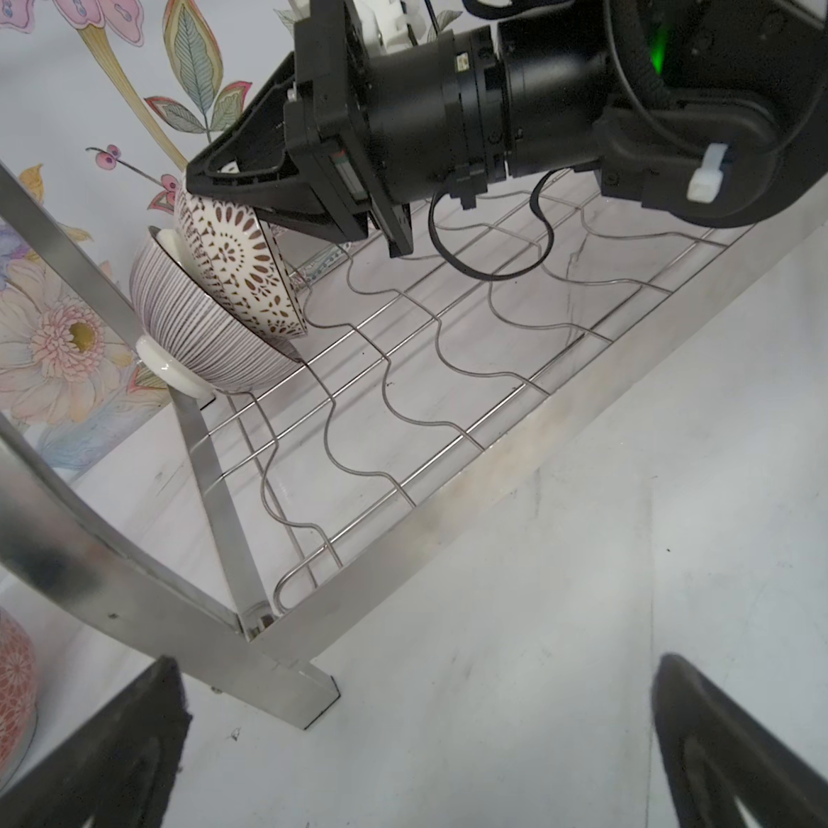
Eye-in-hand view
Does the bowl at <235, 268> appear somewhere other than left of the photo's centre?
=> no
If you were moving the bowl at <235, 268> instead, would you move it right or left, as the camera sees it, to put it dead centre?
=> right
